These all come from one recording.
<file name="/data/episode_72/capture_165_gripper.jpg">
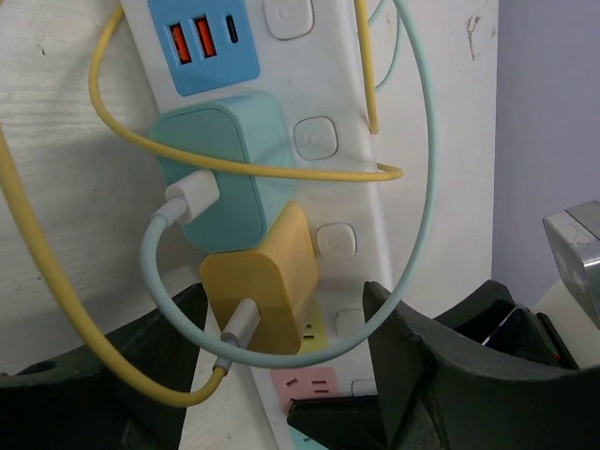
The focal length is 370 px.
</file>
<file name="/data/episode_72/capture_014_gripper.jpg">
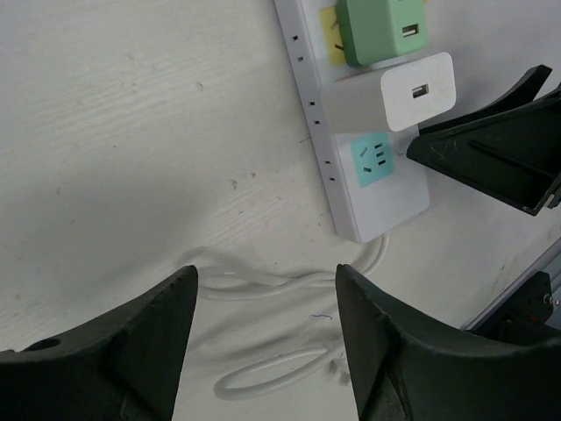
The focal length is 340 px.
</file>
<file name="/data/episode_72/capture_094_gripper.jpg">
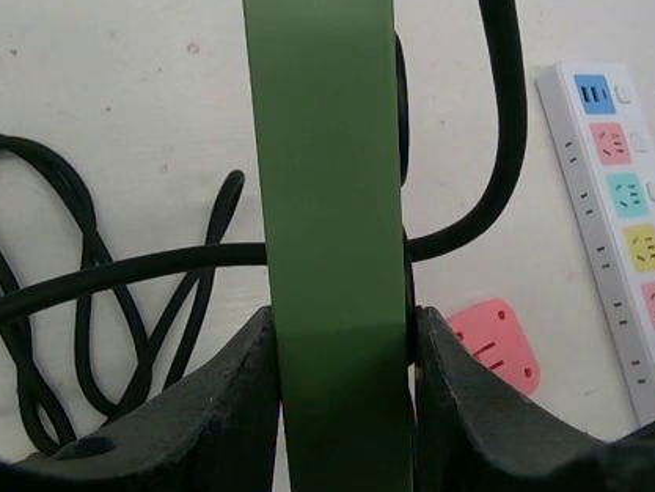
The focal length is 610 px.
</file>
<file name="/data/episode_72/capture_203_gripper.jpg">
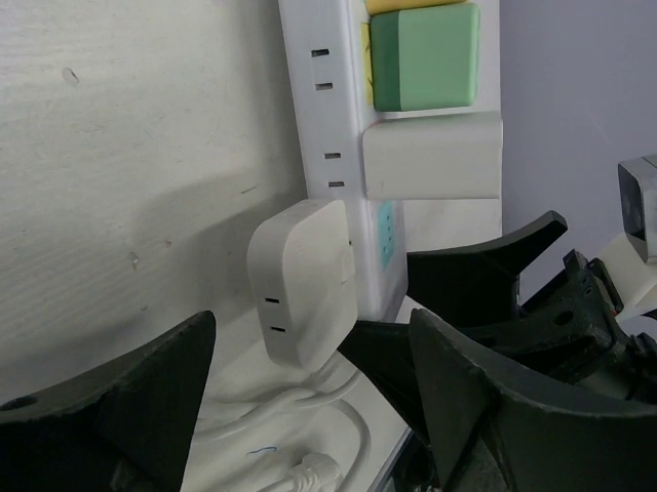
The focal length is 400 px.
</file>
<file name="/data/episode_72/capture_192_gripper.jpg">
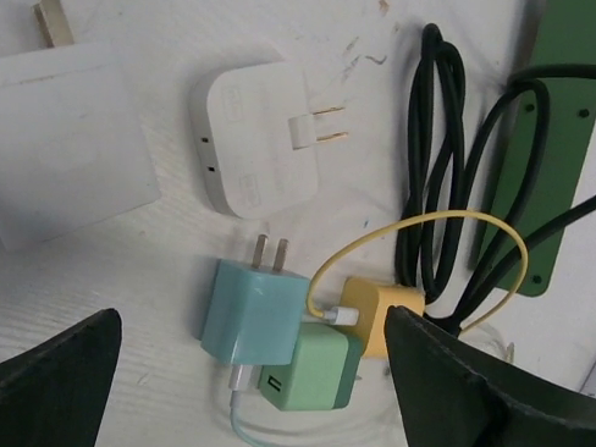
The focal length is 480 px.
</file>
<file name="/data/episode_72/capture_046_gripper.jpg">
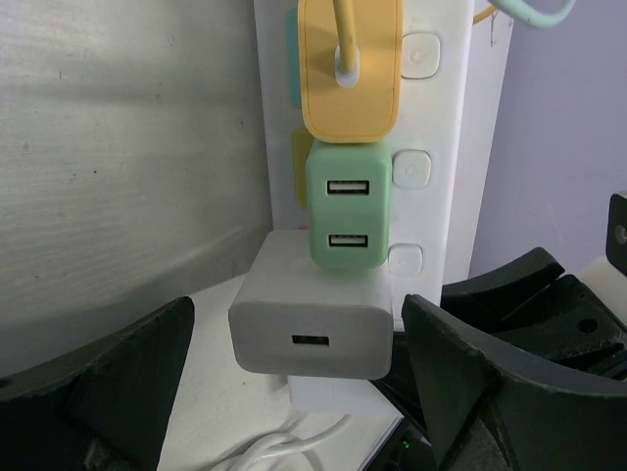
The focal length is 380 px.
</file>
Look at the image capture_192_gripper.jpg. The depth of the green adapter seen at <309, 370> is 0.23 metres.
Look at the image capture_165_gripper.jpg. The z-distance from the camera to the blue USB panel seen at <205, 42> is 0.12 metres.
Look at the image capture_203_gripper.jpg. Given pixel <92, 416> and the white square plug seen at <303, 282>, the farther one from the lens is the white square plug seen at <303, 282>.
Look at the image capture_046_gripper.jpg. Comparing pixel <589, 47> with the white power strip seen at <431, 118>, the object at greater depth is pixel <589, 47>.
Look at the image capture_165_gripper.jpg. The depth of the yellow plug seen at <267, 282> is 0.11 metres.
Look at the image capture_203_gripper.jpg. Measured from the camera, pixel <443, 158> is 0.16 metres away.
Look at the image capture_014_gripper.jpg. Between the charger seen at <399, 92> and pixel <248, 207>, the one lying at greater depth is pixel <248, 207>.
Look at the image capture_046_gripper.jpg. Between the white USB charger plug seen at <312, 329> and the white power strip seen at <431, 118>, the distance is 0.09 metres.
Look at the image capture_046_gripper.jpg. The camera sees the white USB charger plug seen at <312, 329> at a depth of 0.12 metres.
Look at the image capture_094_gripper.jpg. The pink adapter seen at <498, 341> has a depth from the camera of 0.39 metres.
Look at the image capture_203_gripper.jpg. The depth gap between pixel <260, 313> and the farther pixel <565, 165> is 0.38 metres.
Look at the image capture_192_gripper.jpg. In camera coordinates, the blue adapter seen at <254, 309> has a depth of 0.21 metres.
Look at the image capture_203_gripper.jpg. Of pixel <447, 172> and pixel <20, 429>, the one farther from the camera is pixel <447, 172>.
